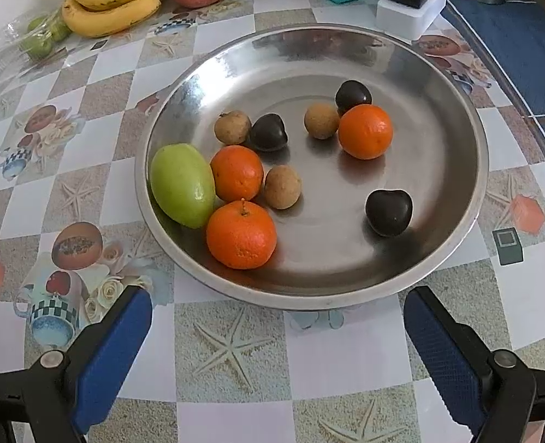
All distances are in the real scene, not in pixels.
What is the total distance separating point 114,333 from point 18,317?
0.202 m

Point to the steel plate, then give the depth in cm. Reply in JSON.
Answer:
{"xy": [452, 128], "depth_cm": 20.2}

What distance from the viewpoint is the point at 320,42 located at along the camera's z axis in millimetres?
254

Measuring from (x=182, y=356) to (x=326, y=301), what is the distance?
0.307 feet

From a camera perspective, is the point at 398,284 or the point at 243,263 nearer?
the point at 398,284

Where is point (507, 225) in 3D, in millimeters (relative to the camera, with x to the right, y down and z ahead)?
(156, 6, 183)

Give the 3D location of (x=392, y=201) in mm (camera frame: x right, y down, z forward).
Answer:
(68, -11, 181)

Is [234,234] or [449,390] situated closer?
[449,390]

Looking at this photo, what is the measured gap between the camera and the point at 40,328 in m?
0.198

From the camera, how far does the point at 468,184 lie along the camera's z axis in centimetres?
17.3

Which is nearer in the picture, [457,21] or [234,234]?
[234,234]

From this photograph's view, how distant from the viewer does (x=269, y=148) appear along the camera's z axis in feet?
0.743

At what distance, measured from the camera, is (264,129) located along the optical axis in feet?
0.727

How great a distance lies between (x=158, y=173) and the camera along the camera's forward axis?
186 millimetres

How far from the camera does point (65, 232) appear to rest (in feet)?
0.766

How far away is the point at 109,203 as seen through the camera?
9.40 inches

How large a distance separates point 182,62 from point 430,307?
1.029ft

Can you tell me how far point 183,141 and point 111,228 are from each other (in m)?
0.085
